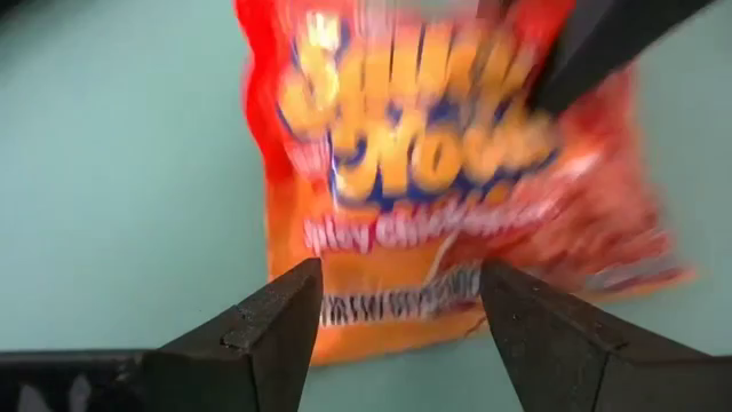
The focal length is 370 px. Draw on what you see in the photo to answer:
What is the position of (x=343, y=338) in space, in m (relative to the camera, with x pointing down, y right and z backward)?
(0.041, -0.008, -0.119)

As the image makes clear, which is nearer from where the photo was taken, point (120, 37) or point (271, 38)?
point (271, 38)

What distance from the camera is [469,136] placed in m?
0.097

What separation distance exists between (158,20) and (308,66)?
11.7cm

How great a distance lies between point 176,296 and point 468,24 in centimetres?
12.3

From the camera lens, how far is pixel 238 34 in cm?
16.8

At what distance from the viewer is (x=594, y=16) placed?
0.294ft

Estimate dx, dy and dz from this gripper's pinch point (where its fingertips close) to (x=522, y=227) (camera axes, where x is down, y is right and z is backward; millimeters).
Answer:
(-14, 36, -2)

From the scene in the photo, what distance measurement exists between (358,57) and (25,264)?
13.3cm

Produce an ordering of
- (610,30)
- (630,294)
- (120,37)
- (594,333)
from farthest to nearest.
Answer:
(120,37), (630,294), (610,30), (594,333)

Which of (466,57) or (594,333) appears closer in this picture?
(594,333)

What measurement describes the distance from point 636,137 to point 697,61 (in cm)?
6.5

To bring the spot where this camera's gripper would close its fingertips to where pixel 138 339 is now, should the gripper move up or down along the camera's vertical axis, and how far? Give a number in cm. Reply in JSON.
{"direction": "down", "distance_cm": 2.4}

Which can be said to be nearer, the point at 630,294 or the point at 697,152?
the point at 630,294

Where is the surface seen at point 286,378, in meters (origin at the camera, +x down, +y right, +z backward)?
(0.035, -0.017, -0.076)

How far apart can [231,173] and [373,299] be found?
7.5cm

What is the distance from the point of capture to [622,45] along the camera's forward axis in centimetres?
9.1

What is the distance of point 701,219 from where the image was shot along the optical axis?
15.3cm

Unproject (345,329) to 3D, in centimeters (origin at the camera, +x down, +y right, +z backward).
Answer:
(3.8, -0.7, -11.8)

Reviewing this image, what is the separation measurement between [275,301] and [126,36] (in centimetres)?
15.7

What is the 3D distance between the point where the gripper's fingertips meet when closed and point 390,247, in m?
0.009

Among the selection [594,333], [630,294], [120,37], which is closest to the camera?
[594,333]

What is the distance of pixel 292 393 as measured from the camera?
8.0 centimetres

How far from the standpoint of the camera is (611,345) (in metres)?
0.059

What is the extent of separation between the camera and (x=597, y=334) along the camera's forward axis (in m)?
0.062

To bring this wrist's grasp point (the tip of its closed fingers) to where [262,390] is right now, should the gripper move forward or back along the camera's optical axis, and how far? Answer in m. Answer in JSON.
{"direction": "back", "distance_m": 0.045}

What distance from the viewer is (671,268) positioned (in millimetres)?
141
